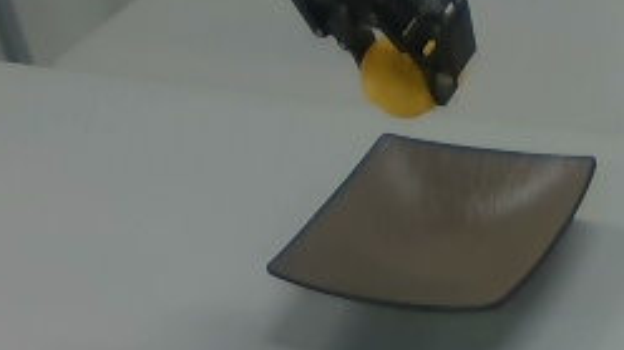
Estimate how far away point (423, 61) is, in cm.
102.3
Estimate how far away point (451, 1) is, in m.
0.977
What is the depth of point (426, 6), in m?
0.979
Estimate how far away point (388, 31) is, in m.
1.006
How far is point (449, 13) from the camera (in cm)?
97.4
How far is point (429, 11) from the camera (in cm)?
98.2
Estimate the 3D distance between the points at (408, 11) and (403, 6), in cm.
0.5
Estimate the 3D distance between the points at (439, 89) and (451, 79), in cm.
1.2
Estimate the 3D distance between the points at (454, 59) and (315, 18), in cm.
11.5
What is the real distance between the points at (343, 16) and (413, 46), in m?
0.051
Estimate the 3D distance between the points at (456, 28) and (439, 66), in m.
0.043
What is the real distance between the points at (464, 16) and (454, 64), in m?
0.034
